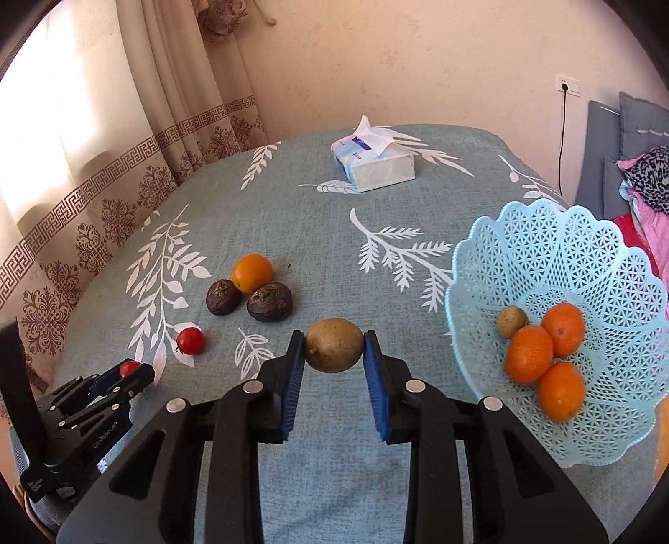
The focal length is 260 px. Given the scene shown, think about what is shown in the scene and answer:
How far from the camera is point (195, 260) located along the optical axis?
0.320 meters

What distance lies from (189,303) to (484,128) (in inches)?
49.68

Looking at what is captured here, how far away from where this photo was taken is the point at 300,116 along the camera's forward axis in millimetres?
997

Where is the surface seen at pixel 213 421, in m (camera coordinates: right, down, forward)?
(-0.037, 0.046, 0.065)

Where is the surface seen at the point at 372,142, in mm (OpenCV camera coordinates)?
(59, -192, 335)

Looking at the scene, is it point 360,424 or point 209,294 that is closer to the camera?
point 360,424

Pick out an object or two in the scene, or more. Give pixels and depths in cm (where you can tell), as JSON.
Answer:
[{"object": "small brown fruit", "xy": [511, 321], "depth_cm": 14.6}, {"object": "light blue basket", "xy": [556, 251]}, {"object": "brown kiwi-like fruit", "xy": [333, 345], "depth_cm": 10.7}]

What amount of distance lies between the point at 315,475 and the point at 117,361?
267 mm

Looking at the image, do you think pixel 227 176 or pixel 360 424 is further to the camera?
pixel 227 176

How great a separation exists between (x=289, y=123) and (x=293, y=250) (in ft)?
3.289

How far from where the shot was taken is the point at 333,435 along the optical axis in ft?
0.471

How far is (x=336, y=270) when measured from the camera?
0.251 metres

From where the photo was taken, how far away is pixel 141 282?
316mm

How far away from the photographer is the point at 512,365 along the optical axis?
12.5 cm

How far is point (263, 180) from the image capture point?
44.5 centimetres

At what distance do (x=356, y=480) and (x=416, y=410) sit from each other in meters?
0.097

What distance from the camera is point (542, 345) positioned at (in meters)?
0.114

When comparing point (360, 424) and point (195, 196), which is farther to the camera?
point (195, 196)
